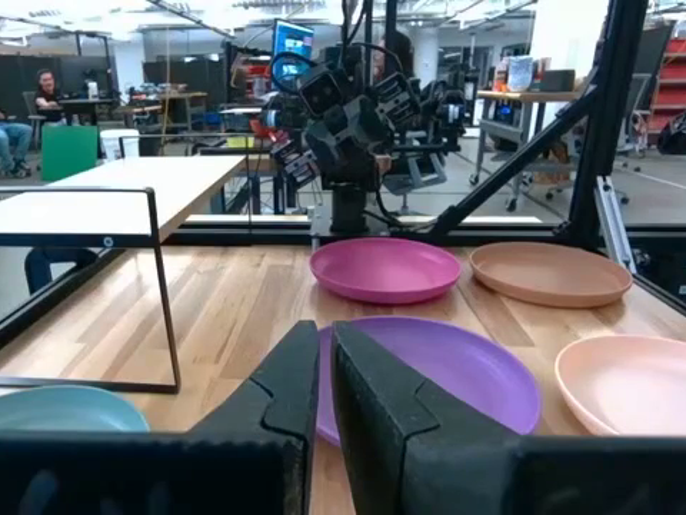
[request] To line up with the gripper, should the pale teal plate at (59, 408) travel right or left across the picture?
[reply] Right.
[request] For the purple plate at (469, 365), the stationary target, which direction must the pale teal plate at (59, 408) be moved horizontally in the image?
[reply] Right.
